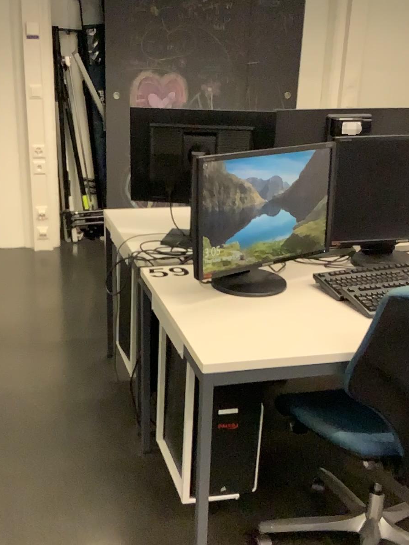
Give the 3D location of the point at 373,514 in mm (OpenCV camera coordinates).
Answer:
(482, 688, 2068)

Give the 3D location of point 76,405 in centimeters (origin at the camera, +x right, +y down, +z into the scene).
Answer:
(-54, 56, 305)

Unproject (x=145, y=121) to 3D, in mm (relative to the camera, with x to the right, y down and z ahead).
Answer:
(-228, -575, 2813)

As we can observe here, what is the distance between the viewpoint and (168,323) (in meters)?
2.08

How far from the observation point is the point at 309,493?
2528mm

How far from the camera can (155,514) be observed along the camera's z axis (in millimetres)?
2367

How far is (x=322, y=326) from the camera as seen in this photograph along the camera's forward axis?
2.07m

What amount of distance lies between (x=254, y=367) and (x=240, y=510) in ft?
2.50

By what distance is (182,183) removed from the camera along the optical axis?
286cm

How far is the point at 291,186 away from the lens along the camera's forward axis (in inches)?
91.7

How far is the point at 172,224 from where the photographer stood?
3.06 meters

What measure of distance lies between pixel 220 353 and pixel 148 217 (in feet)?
4.29

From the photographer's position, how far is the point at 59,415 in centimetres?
296

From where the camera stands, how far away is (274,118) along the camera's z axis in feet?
8.96
